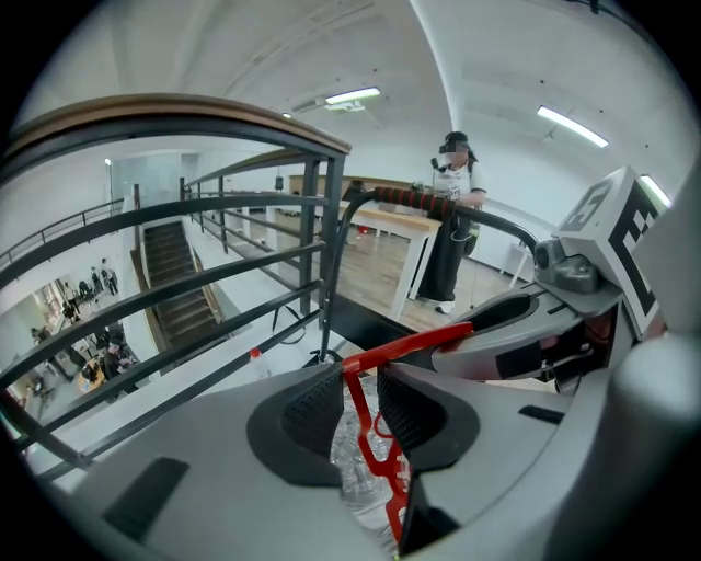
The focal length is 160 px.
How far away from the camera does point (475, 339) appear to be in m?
0.097

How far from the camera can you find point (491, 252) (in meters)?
3.151

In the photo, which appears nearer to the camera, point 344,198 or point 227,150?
point 344,198

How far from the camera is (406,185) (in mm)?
3664

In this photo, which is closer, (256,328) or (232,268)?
(232,268)

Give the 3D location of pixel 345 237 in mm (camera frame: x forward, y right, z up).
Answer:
(448, -31, 121)

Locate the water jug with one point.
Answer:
(353,466)

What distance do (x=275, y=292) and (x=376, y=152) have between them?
4.416m

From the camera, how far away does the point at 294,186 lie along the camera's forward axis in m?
5.257

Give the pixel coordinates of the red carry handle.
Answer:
(378, 444)

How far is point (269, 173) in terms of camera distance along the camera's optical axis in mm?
4551

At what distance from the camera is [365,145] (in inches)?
148.17

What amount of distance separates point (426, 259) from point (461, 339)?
1.391 metres

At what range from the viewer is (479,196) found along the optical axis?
101.6 centimetres

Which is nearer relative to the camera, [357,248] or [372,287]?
[372,287]

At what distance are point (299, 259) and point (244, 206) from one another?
48.7 cm

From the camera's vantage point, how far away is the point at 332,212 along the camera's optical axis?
0.631 m

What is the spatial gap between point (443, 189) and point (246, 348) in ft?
5.565

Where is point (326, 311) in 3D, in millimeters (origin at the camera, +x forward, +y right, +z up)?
(521, -95, -98)
